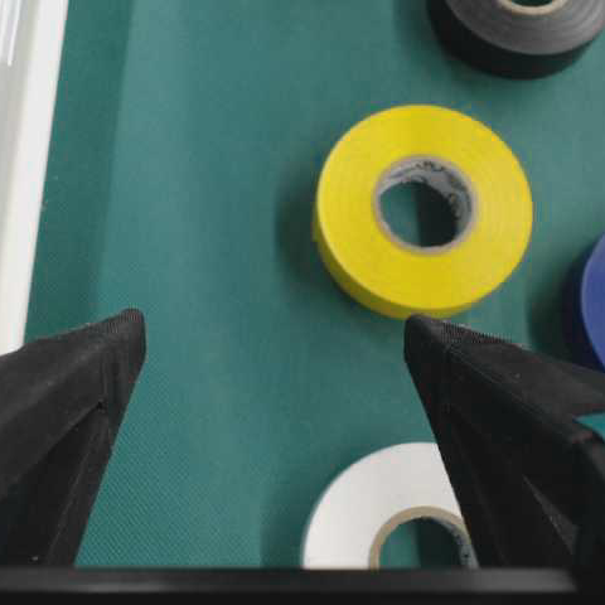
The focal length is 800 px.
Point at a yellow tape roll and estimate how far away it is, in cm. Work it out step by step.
Location: (434, 145)
Opposite edges: (315, 211), (532, 211)
Size in pixels = 532 - 315 = 217 px
True size ≈ 7.5 cm
Depth = focal length * true size / size in pixels = 800 * 7.5 / 217 = 27.6 cm
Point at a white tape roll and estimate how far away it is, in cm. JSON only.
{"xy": [397, 485], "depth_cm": 25.0}
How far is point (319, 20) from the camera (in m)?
0.313
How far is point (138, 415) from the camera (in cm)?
26.9
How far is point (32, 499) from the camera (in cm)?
13.1
